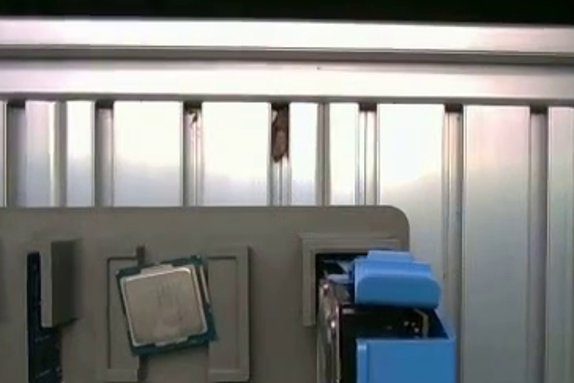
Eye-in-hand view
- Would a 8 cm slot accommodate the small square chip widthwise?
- yes
